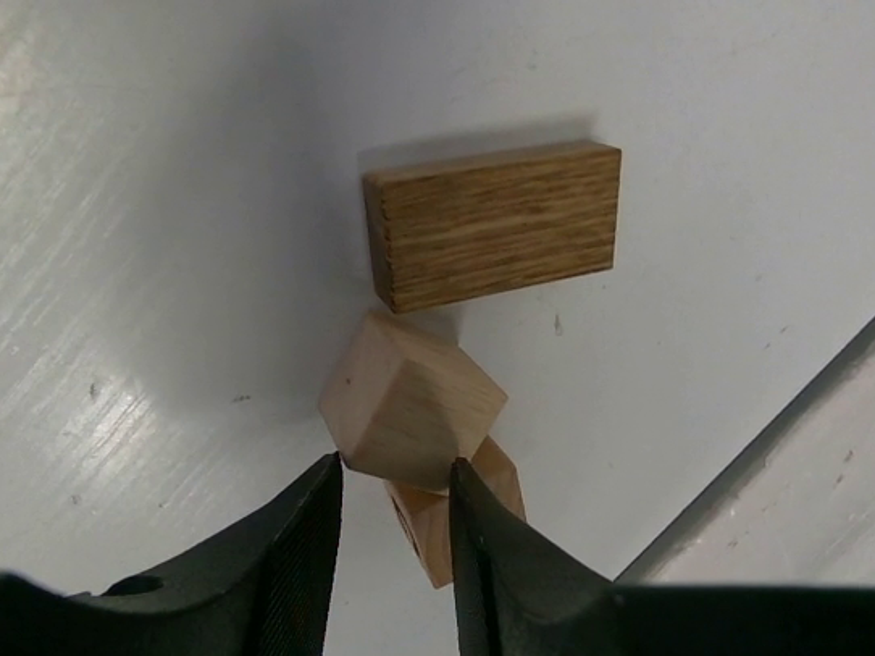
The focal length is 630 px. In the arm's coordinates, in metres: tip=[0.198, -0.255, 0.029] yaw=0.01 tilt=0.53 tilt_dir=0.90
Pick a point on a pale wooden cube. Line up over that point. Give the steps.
Pale wooden cube: pixel (407, 404)
Spot straight below the gripper: (392, 466)
Gap right in the image: about 0.002 m
Gap up in the image: about 0.018 m
Image right, in the arm's axes = (cos(yaw), sin(yaw)) = (cos(0.01), sin(0.01)) = (1.000, 0.010)
Image up, in the arm's axes = (-sin(yaw), cos(yaw)) = (-0.010, 1.000)
Move = gap right * image right + gap up * image up = 0.002 * (1.000, 0.010) + 0.018 * (-0.010, 1.000) = (0.002, 0.018) m
Goal = tip + move = (0.198, -0.255) + (0.002, 0.018) = (0.200, -0.237) m
Distance to move = sqrt(0.002^2 + 0.018^2) = 0.018 m
Lined up before the move (within 0.02 m)? 0.018 < 0.02, so yes
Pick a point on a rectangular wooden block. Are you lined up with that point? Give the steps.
Rectangular wooden block: pixel (475, 227)
Spot straight below the gripper: (392, 466)
Gap right in the image: about 0.024 m
Gap up in the image: about 0.053 m
Image right, in the arm's axes = (cos(yaw), sin(yaw)) = (cos(0.01), sin(0.01)) = (1.000, 0.010)
Image up, in the arm's axes = (-sin(yaw), cos(yaw)) = (-0.010, 1.000)
Move = gap right * image right + gap up * image up = 0.024 * (1.000, 0.010) + 0.053 * (-0.010, 1.000) = (0.023, 0.053) m
Goal = tip + move = (0.198, -0.255) + (0.023, 0.053) = (0.221, -0.202) m
Distance to move = sqrt(0.023^2 + 0.053^2) = 0.058 m
Lined up (within 0.02 m)? 0.058 >= 0.02, so no
